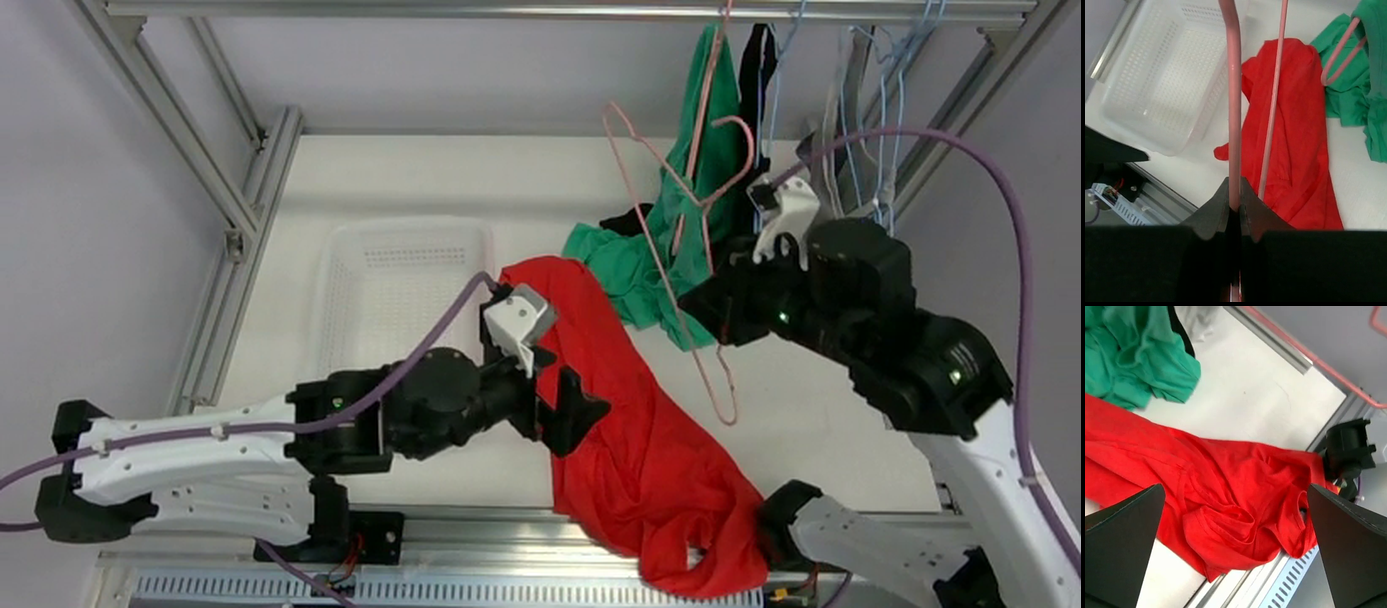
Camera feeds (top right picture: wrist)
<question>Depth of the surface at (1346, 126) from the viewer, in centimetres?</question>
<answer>Estimated at 45.2 cm.</answer>
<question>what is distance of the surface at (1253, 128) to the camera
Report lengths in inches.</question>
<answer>It's about 18.9 in away.</answer>
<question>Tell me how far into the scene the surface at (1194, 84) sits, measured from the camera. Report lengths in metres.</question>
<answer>Around 0.593 m.</answer>
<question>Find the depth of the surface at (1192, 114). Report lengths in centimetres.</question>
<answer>Depth: 57.8 cm.</answer>
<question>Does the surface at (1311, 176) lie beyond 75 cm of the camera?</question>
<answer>nope</answer>
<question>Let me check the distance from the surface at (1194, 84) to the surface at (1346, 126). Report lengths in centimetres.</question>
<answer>Straight line: 35.5 cm.</answer>
